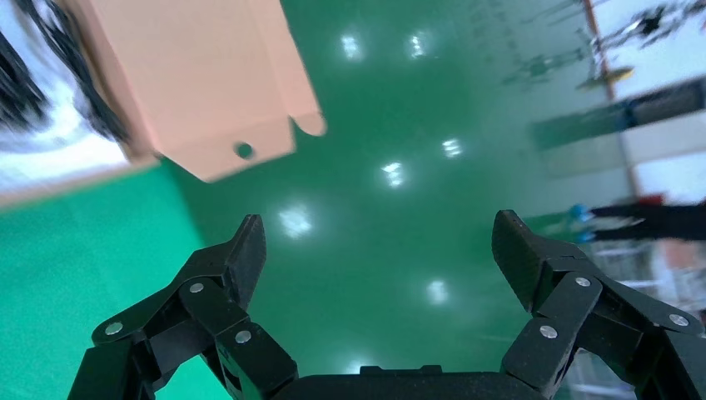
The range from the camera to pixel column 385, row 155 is 62.3 cm.
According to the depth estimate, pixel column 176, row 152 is 38.3 cm from the camera.
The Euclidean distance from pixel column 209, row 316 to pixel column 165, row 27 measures 40.5 cm.
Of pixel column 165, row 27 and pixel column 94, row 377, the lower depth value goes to pixel column 94, row 377.
